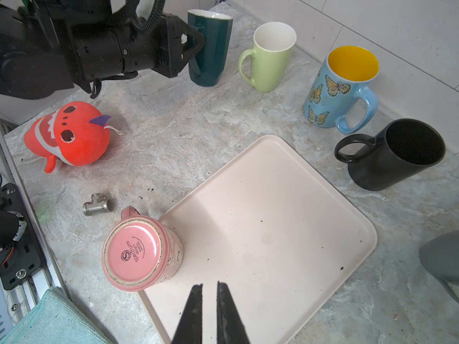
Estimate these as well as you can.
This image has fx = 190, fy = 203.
Reading the picture downward from its upper edge, which comes last, the black mug at (x=405, y=148) or the pink mug at (x=143, y=251)?
(1) the black mug (2) the pink mug
=> 2
If the picture were rotated 90 degrees to the right, would the pink mug at (x=143, y=251) sit above or below the black mug at (x=405, y=148)?
(1) above (2) below
=> 1
Mirror the photo across its vertical centre line. From the teal mug at (x=212, y=24), which way is the black mug at (x=405, y=148) now, right or left?
(1) left (2) right
=> 1
Sweeping your eyes across this photo in one direction, from which side, right or left, should you start so that the pink mug at (x=143, y=251) is seen before the teal mug at (x=212, y=24)?
(1) right (2) left
=> 2
After applying np.flipud to the image, which would appear lower, the pink mug at (x=143, y=251) or the teal mug at (x=212, y=24)?
(1) the teal mug (2) the pink mug
=> 1
